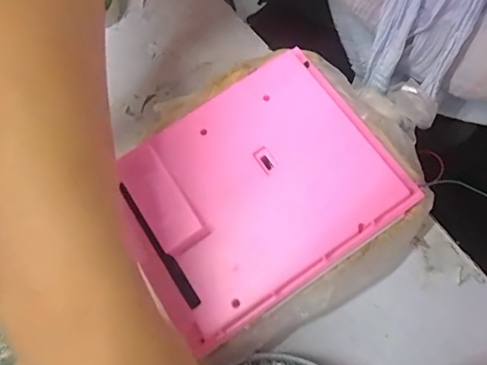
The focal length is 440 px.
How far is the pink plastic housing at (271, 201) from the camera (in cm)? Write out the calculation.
Opposite edges: (142, 268), (360, 117)
True span ≈ 15.5 cm
Span in the image = √((360 − 142)² + (268 − 117)²) = 265 px
Depth = focal length × true span / span in the image = 440 × 15.5 / 265 = 25.7 cm
